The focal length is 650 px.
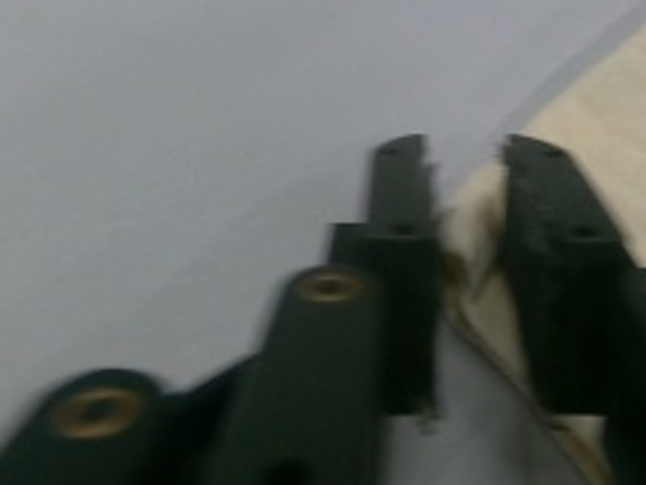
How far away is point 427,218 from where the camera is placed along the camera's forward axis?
83 mm

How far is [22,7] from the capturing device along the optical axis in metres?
0.14

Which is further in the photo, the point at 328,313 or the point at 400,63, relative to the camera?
the point at 400,63

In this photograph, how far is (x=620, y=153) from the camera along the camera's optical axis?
11.4cm

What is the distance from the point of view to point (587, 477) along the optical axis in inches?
3.64

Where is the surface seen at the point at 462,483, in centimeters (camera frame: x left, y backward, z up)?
(-2.2, -10.0, -3.7)

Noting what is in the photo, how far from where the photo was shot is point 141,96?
0.422 ft

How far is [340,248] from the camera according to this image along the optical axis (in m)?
0.09

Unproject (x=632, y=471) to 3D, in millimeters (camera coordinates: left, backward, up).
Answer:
(-34, -67, -25)

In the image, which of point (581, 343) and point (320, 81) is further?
point (320, 81)

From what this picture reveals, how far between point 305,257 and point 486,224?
32mm

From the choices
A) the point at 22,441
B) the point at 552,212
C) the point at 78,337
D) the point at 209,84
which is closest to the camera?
the point at 22,441

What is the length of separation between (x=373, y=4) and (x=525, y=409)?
0.09m

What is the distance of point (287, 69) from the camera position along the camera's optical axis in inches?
5.17

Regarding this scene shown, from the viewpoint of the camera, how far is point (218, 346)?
0.11 m

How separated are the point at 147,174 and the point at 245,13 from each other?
0.04 m

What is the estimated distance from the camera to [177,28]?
0.14m

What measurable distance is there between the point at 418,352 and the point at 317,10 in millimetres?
86

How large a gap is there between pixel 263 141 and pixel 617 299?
2.92 inches

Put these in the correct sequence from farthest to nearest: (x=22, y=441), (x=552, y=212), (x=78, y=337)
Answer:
(x=78, y=337) → (x=552, y=212) → (x=22, y=441)

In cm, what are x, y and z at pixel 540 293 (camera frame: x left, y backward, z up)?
(-2.7, -7.8, -0.6)
